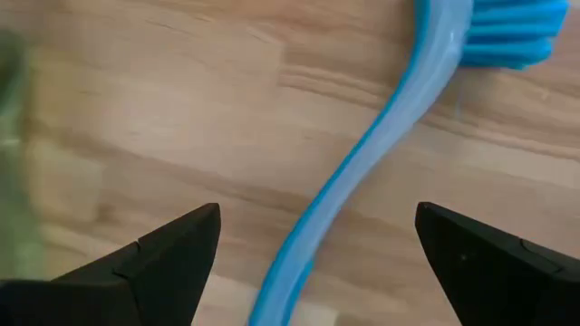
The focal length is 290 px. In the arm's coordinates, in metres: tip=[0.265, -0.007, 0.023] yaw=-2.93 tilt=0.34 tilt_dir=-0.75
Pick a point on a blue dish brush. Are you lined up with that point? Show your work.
Blue dish brush: at (362, 172)
Going straight down, the gripper lands at: (329, 199)
Error right in the image: about 0.015 m
Error up in the image: about 0.012 m
Image right, in the arm's axes = (cos(yaw), sin(yaw)) = (cos(-2.93), sin(-2.93)) = (-0.978, -0.210)
Image up, in the arm's axes = (-sin(yaw), cos(yaw)) = (0.210, -0.978)
Move = error right * image right + error up * image up = 0.015 * (-0.978, -0.210) + 0.012 * (0.210, -0.978) = (-0.012, -0.015) m
Target = tip + move = (0.265, -0.007) + (-0.012, -0.015) = (0.253, -0.022) m
Distance to move = sqrt((-0.012)^2 + (-0.015)^2) = 0.019 m
Lined up (within 0.02 m)? 0.019 < 0.02, so yes
